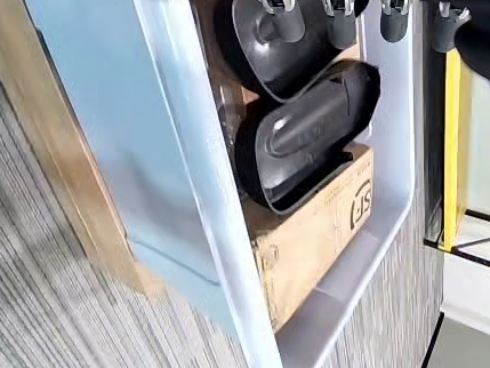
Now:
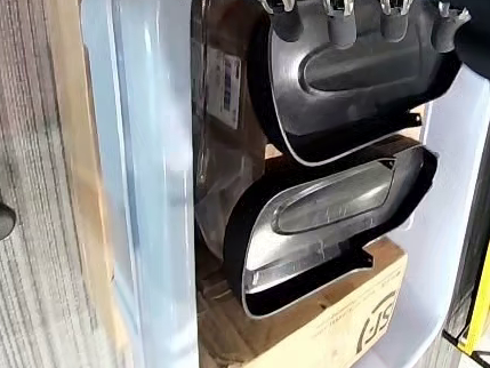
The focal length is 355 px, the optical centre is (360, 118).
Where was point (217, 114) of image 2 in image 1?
hidden
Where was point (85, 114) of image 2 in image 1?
[54, 97]
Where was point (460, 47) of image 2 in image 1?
on the gripper
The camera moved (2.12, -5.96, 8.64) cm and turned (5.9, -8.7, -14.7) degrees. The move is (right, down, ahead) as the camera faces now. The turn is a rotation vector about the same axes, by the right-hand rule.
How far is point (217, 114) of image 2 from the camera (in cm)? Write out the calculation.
In image 1: hidden, so can't triangulate
Depth ≈ 35.0 cm
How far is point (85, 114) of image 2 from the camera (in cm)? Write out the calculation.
In image 1: (54, 97)
Lens distortion: small
Corrected for the turn = (54, 97) rotated by (-5.9, 8.7, 14.7) degrees = (148, 72)
Parallax in x = 148 − 85 = 63 px
Pixels from centre = 148 − 360 = -212 px
Depth = (focal length × move right − pixels from centre × move ahead) / parallax = (355 × 2.12 − (-212) × 8.64) / 63 = (752.6 − (-1831.68)) / 63 = 2584.28 / 63 = 41.0 cm
